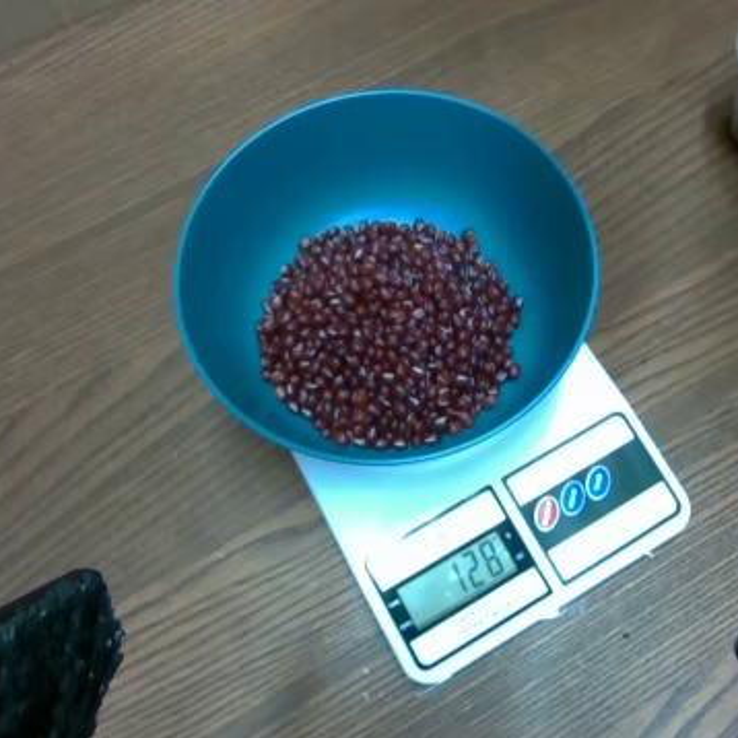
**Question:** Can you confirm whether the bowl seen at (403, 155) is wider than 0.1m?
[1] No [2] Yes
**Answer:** [2]

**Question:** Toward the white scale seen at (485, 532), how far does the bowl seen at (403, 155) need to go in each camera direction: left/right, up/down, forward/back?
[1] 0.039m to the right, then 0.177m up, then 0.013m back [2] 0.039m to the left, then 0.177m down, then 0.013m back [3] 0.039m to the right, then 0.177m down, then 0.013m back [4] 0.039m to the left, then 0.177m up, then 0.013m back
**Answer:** [3]

